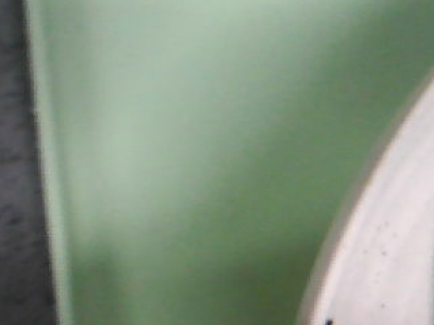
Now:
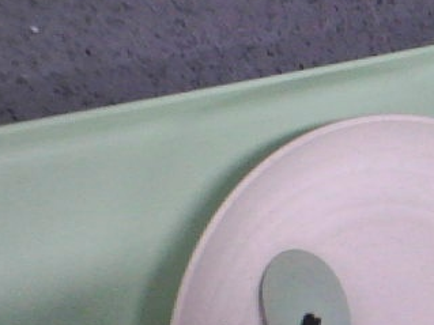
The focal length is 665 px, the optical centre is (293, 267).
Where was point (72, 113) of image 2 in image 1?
out of view
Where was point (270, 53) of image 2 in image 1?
out of view
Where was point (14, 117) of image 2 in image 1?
out of view
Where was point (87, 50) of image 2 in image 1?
out of view
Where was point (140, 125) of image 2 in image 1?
out of view
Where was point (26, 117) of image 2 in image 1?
out of view
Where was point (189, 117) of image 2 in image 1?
out of view
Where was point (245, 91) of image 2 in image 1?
out of view
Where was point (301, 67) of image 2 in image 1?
out of view
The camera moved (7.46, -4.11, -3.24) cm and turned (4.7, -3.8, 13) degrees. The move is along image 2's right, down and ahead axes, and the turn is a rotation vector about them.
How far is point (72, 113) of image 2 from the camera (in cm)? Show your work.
Same point in image 1: out of view, so can't triangulate
Estimated depth ≈ 25.1 cm
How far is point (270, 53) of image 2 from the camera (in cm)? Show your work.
Same point in image 1: out of view, so can't triangulate
Estimated depth ≈ 29.3 cm
